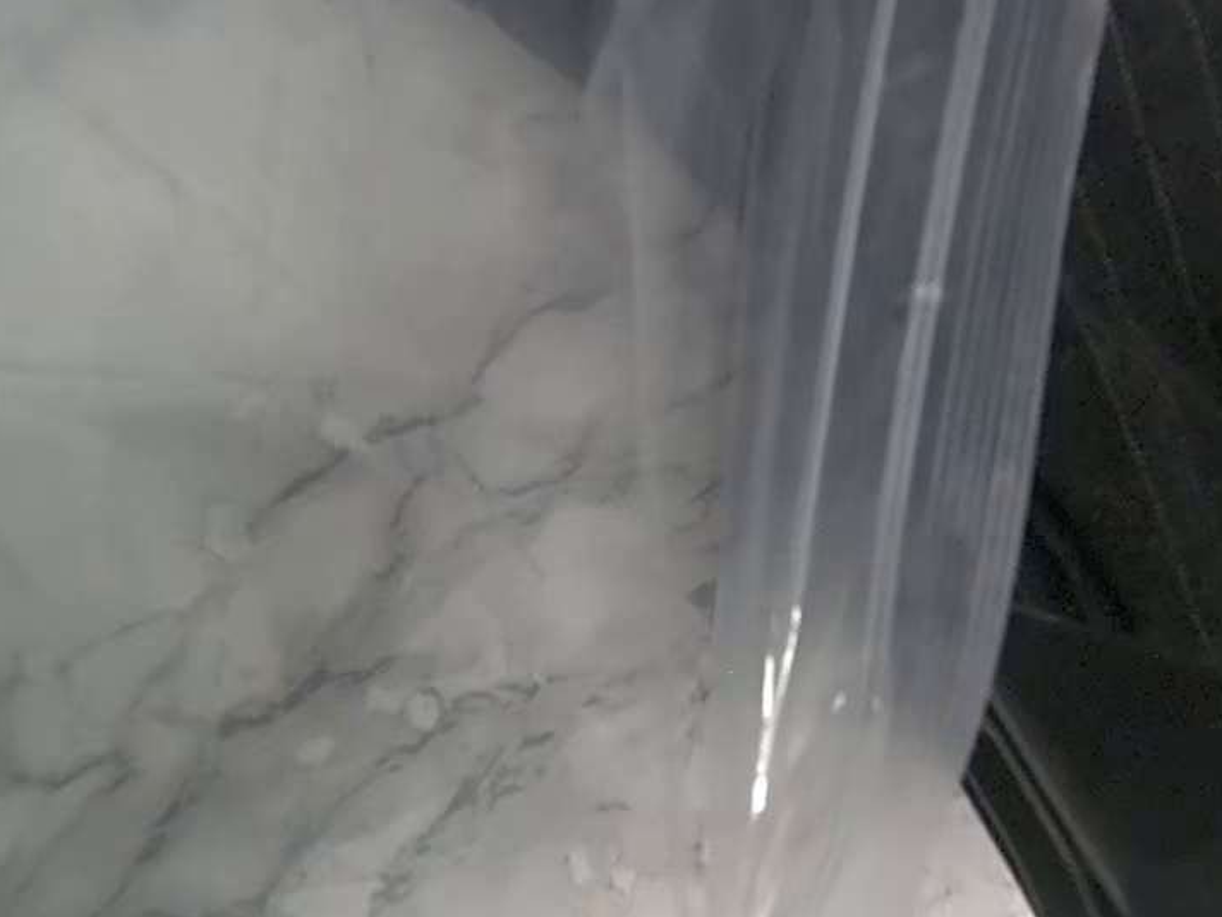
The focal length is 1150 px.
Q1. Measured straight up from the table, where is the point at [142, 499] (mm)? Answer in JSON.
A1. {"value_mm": 0}

